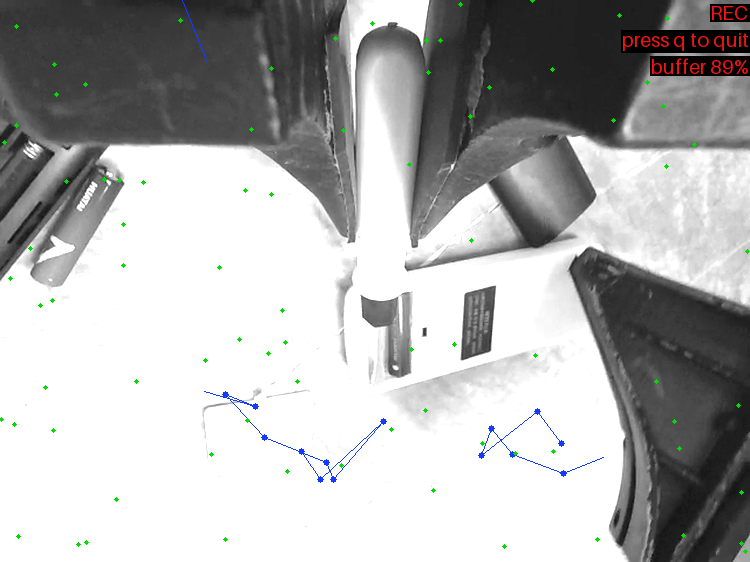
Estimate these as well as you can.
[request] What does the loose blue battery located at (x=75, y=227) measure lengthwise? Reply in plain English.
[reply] The length of the loose blue battery located at (x=75, y=227) is about 4.4cm.
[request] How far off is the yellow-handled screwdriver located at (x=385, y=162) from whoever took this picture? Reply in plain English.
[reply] The picture puts the yellow-handled screwdriver located at (x=385, y=162) at a depth of 11.9cm.
